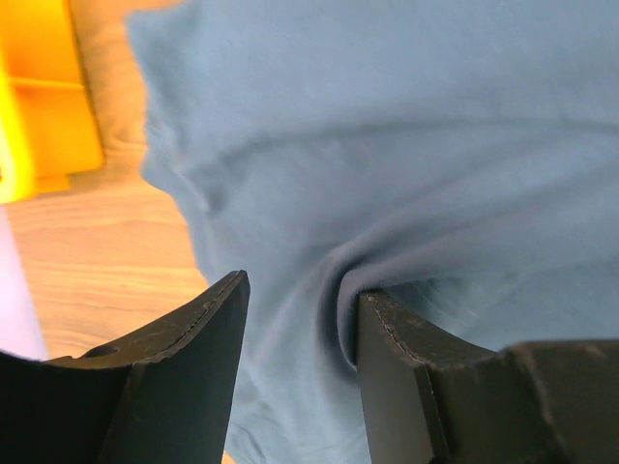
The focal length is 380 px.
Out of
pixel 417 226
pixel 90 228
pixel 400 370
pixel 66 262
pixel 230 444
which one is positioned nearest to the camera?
pixel 400 370

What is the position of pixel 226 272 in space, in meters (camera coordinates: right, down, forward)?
(-0.047, 0.019, 0.209)

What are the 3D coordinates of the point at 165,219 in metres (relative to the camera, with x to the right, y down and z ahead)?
(-0.094, -0.011, 0.241)

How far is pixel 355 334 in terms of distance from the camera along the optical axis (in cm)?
13.2

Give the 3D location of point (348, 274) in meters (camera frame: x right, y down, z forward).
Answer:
(0.016, 0.016, 0.163)

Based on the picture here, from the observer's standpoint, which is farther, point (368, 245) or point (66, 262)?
point (66, 262)

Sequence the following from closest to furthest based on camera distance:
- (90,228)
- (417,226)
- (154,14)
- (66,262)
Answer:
1. (417,226)
2. (154,14)
3. (90,228)
4. (66,262)

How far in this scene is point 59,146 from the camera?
0.750 feet

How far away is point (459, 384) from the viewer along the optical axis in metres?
0.04

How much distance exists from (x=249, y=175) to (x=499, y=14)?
0.12 m

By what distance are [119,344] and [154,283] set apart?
0.20 metres

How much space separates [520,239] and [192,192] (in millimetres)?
156

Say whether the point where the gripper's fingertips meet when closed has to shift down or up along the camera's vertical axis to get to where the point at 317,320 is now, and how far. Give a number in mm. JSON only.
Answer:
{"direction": "down", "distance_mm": 23}

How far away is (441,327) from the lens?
158 mm

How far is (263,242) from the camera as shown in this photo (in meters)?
0.19

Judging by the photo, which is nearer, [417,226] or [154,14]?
[417,226]

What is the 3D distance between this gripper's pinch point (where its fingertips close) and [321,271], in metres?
0.03

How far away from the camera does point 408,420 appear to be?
0.06 metres

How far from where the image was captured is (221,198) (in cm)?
19.6

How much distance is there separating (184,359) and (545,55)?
0.14 meters

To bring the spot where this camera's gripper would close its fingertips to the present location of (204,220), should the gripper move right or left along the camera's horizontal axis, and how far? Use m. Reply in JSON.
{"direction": "left", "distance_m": 0.053}

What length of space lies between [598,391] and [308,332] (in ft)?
0.52

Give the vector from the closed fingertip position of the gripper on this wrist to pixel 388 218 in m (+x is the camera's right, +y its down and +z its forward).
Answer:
(0.037, -0.024, 0.006)

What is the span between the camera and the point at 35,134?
21.5 cm

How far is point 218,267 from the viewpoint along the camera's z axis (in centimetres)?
21.3

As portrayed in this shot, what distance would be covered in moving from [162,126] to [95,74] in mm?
86

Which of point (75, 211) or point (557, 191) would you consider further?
point (75, 211)
